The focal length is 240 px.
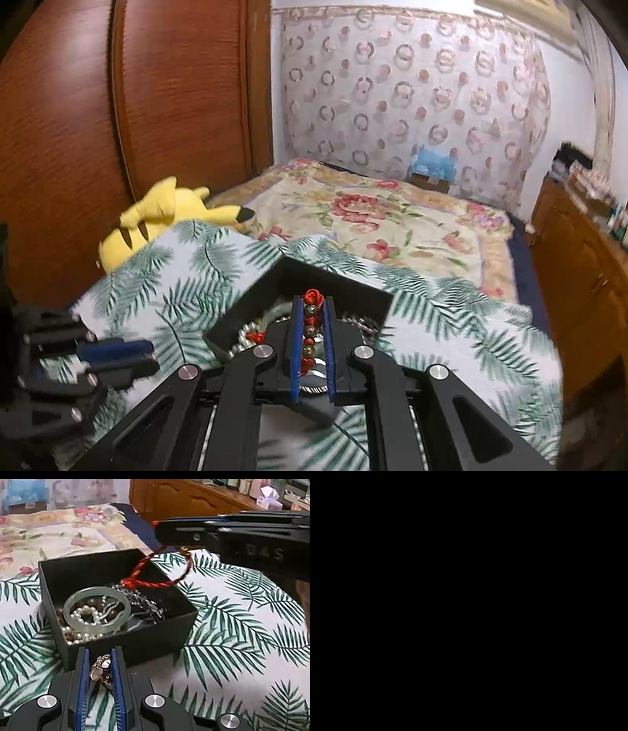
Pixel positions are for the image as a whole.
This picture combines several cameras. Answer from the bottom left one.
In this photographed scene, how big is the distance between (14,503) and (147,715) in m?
1.955

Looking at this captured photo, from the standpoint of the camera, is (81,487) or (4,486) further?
(81,487)

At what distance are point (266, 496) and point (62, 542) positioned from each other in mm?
1150

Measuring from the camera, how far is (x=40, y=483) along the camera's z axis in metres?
1.641

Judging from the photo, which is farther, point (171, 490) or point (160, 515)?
point (160, 515)

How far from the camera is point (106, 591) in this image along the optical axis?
0.905 feet

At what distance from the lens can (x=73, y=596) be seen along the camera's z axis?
0.846ft

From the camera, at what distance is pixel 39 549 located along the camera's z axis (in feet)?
3.056

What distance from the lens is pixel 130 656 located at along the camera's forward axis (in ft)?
0.715

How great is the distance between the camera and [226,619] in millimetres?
323

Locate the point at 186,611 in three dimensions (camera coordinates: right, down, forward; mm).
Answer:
(32, 7, 246)

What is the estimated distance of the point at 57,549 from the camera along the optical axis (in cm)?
95.2

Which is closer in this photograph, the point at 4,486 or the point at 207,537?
the point at 207,537

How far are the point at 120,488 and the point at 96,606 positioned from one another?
2.174m

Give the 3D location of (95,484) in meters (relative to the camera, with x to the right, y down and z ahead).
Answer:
(-0.481, -1.058, 1.903)

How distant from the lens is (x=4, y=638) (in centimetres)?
21.9

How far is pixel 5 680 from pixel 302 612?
17.61 inches
